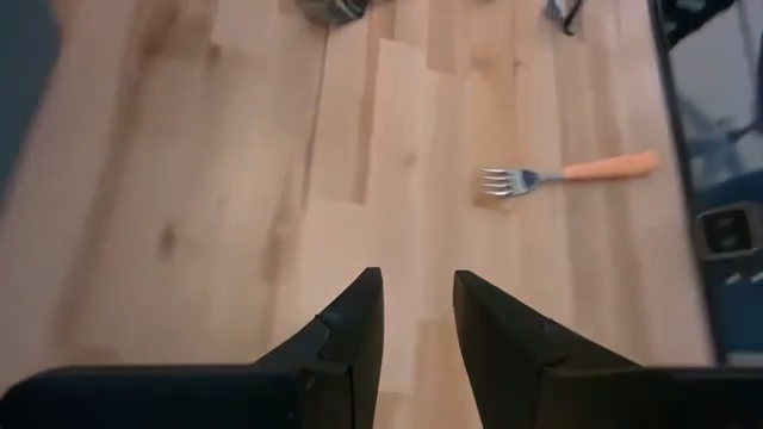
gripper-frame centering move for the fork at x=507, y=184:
right: 9 centimeters, then down: 3 centimeters
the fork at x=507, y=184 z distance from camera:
33 centimeters
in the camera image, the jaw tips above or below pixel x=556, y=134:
below
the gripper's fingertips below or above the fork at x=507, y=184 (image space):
below
